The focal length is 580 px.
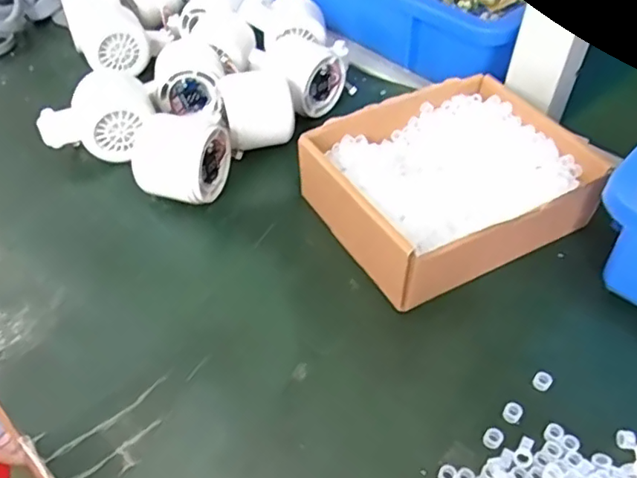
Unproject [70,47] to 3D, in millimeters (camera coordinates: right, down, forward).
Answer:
(-250, -193, 583)

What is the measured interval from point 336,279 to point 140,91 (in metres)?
0.238

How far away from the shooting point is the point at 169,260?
15.56 inches

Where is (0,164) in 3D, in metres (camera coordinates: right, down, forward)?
(-0.253, -0.059, 0.459)

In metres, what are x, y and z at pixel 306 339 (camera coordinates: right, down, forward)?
(-0.007, 0.060, 0.344)

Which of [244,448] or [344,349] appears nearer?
[244,448]

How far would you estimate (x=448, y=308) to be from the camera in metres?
0.360

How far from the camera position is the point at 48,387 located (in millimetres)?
316

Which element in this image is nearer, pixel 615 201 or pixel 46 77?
pixel 615 201

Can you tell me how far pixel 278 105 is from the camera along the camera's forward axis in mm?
448

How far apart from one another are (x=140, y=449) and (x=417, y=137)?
288mm

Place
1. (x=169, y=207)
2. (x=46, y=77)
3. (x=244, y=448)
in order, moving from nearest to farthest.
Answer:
(x=244, y=448) < (x=169, y=207) < (x=46, y=77)

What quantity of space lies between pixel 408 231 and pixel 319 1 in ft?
1.155

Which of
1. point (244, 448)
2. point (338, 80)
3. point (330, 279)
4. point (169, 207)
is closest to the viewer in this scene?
point (244, 448)

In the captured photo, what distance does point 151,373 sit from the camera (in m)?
0.323

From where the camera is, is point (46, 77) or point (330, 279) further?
point (46, 77)

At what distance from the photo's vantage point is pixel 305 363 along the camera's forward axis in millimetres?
331

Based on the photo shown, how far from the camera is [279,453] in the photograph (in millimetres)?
294

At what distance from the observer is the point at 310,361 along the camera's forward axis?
0.332 metres

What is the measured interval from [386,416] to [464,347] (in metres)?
0.067

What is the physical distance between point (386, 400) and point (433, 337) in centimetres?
5.1

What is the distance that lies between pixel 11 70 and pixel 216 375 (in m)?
0.417

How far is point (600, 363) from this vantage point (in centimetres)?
33.5
